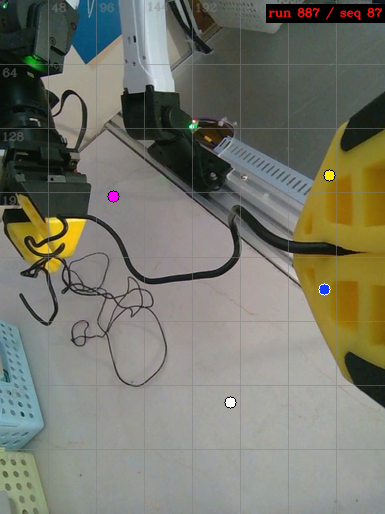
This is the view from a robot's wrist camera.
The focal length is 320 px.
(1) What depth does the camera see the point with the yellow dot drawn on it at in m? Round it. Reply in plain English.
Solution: 0.07 meters, roughly.
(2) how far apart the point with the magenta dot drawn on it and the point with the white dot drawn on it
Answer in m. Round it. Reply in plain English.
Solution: Roughly 0.43 meters.
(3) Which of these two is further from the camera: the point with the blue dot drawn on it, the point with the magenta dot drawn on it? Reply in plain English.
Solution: That's the point with the magenta dot drawn on it.
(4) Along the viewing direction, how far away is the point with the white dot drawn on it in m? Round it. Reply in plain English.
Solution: That's 0.35 meters.
